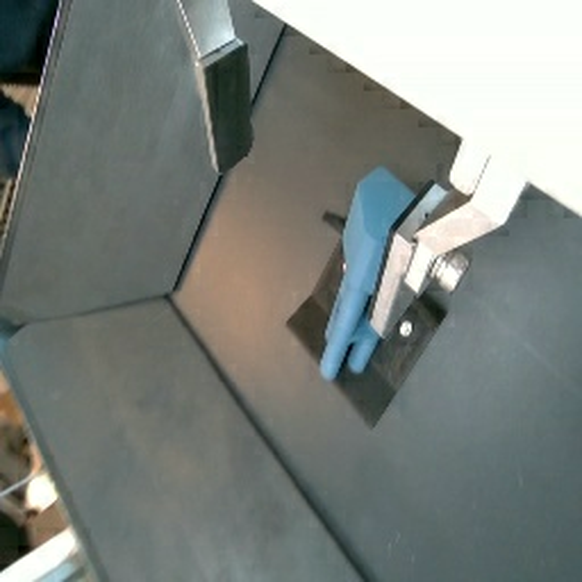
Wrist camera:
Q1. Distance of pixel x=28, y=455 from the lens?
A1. 1283 mm.

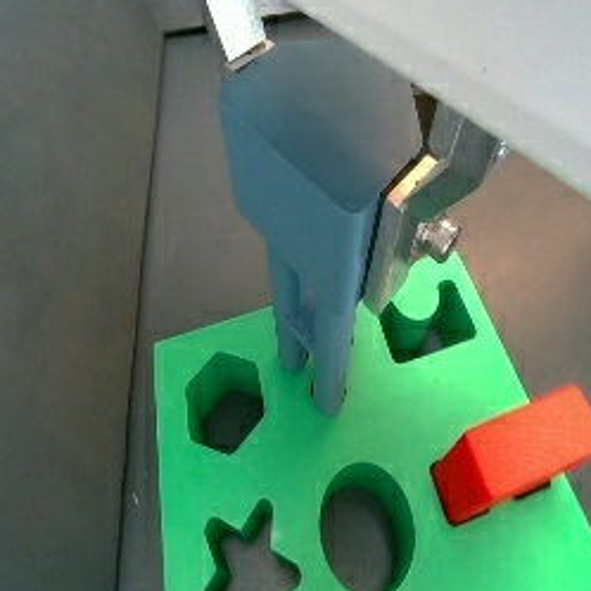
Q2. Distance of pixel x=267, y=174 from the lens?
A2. 128 mm.

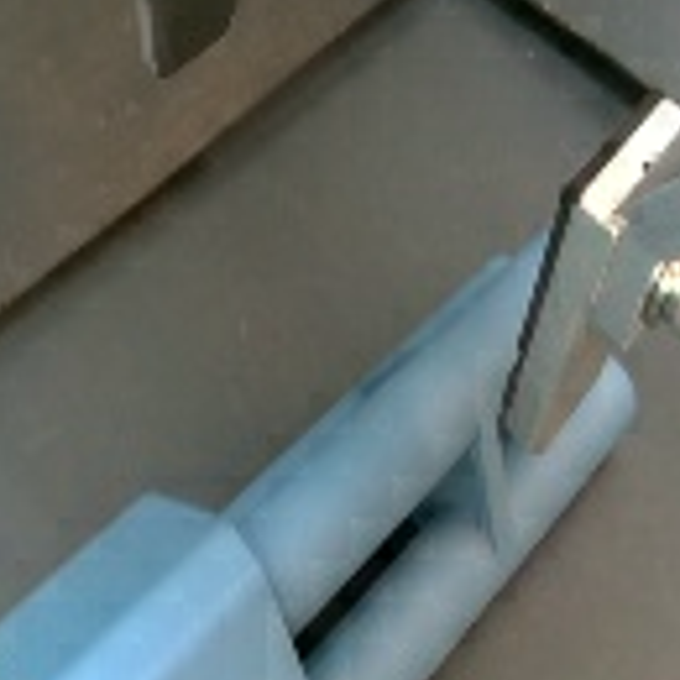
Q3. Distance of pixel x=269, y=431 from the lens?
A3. 215 mm.

